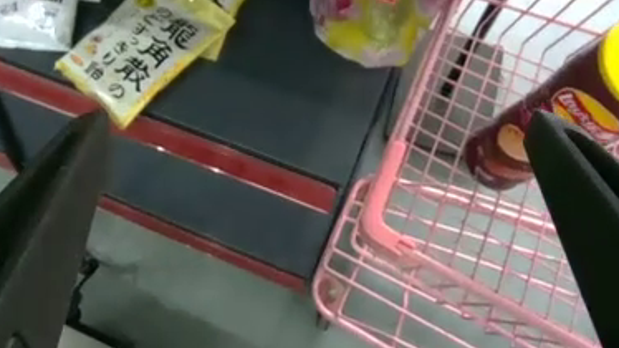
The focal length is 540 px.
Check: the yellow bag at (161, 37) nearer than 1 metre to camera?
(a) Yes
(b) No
a
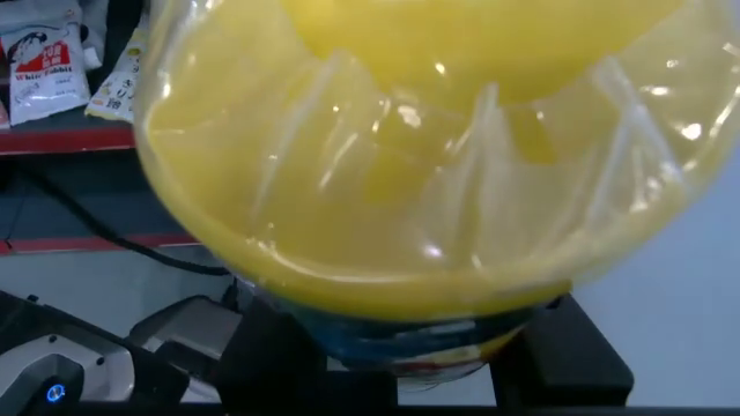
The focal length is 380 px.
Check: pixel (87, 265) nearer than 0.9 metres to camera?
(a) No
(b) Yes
a
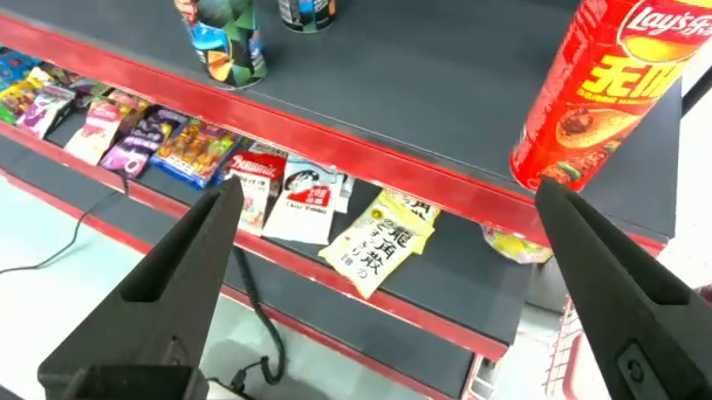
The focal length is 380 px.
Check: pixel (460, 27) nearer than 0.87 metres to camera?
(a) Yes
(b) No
a
